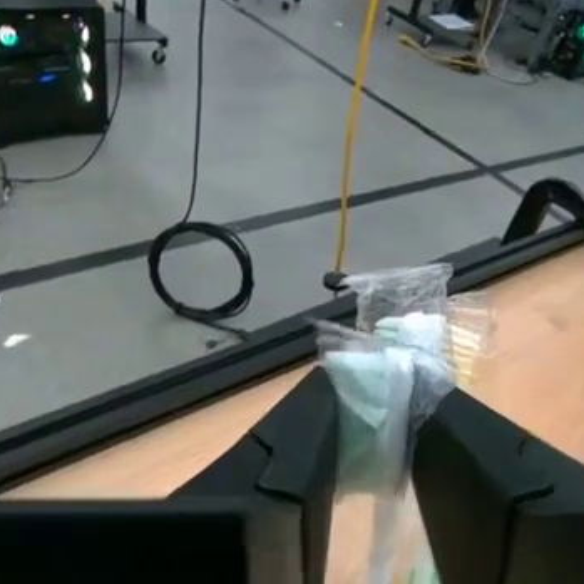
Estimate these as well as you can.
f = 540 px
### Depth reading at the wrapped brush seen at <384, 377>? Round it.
10 centimeters

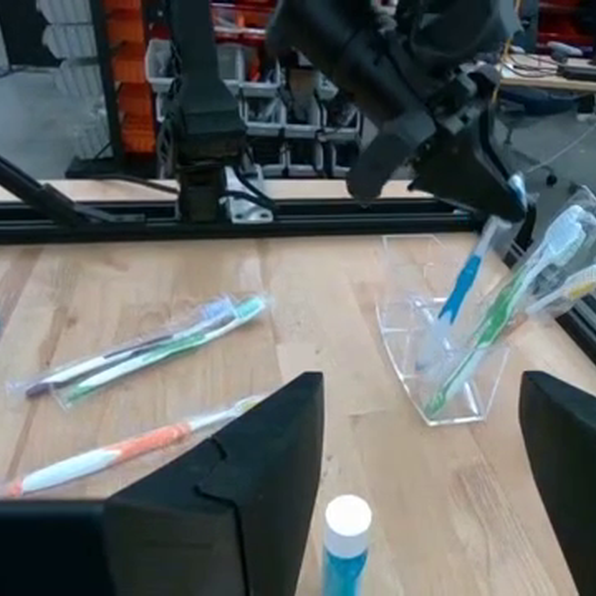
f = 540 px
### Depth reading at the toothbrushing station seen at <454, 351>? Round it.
41 centimeters

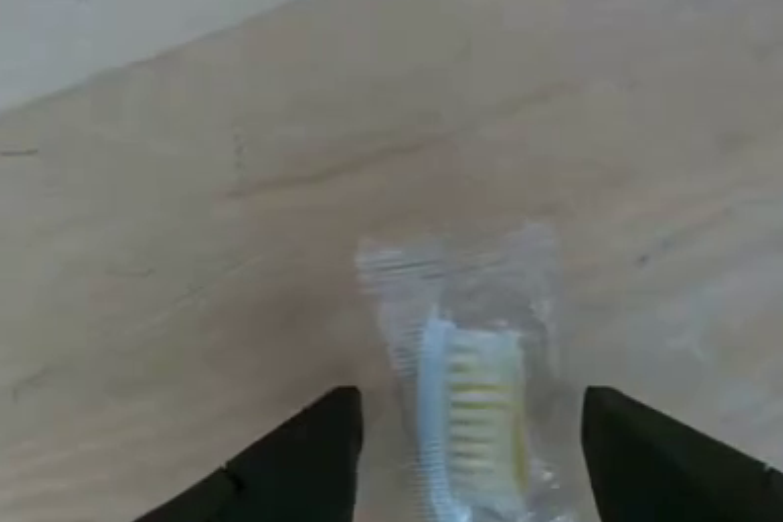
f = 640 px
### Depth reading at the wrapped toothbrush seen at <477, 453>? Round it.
11 centimeters

